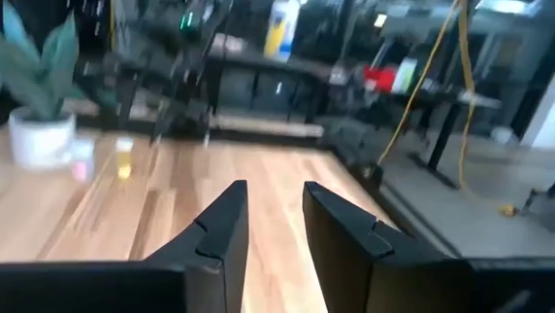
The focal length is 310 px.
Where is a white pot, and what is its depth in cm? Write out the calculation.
Pixel: (41, 139)
Edge pixels: (35, 170), (42, 122)
Size in pixels = sqrt((42 - 35)**2 + (170 - 122)**2) = 49 px
Real size ~ 8.1 cm
Depth = focal length * real size / size in pixels = 310 * 8.1 / 49 = 51.2 cm
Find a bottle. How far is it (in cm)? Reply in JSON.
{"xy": [124, 143], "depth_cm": 51.7}
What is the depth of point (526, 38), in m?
3.767
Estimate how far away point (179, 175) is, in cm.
56.8
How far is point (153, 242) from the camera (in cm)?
39.8
